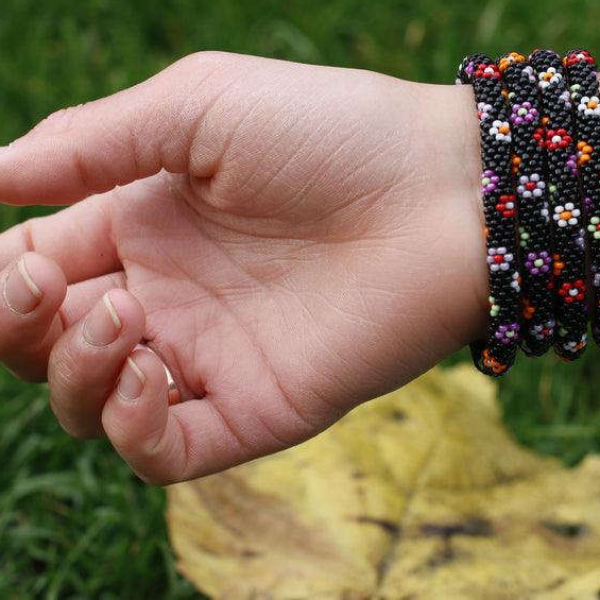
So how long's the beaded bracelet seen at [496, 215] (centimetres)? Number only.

6.7

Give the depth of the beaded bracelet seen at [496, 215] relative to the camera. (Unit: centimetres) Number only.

31.8

